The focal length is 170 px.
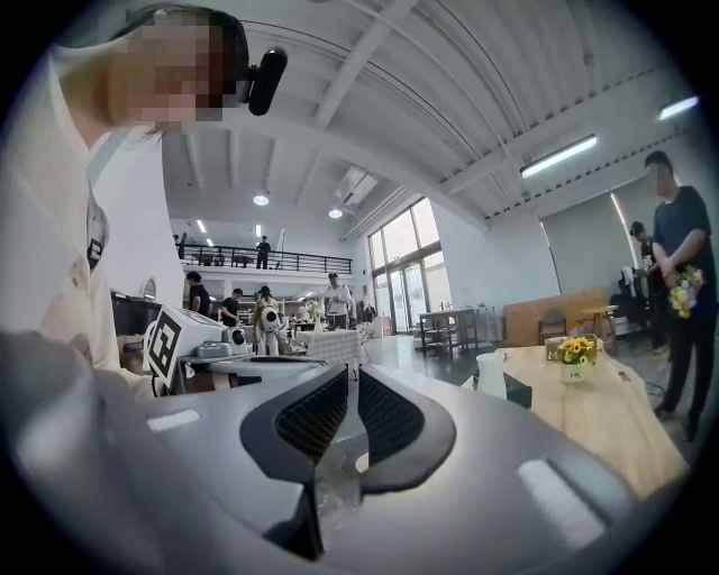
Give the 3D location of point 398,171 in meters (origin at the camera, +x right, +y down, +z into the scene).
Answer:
(0.454, -1.255, 1.684)

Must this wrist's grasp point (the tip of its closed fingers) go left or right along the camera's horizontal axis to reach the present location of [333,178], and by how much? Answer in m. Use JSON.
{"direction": "left", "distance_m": 0.895}

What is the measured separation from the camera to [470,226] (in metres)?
3.54

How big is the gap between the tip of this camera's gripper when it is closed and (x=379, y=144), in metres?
2.09

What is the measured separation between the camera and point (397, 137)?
4.841 feet

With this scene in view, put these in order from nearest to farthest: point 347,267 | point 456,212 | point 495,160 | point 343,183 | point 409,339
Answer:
point 495,160 → point 456,212 → point 409,339 → point 343,183 → point 347,267

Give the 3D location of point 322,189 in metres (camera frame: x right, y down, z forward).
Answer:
(-1.374, -3.704, 6.154)

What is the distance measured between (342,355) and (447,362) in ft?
5.53

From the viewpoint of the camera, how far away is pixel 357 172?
4862 mm

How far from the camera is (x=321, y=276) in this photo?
279.30 inches

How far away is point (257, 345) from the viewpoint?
108.57 inches

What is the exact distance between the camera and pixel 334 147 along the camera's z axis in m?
1.35

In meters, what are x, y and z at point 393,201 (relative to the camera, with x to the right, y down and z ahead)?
(1.275, -2.893, 5.638)

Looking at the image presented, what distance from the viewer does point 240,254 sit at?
20.294ft

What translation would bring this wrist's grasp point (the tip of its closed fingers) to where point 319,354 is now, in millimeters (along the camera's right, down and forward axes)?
(-417, 741, 1676)

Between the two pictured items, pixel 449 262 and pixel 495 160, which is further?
pixel 449 262

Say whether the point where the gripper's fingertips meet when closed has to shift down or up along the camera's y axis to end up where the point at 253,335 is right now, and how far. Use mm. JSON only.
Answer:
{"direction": "down", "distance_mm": 947}

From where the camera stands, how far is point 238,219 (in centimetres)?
612.1

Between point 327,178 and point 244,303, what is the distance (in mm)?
5751

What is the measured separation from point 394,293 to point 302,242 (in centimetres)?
459.8

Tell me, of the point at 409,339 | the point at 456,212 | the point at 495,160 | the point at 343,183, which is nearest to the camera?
the point at 495,160

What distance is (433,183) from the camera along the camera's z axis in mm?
1993

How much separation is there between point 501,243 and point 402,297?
11.529 feet

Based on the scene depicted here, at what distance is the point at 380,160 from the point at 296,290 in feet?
21.82

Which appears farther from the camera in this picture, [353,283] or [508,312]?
[353,283]

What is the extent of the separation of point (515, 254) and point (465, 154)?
7.890 feet

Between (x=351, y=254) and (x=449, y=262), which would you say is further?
(x=351, y=254)
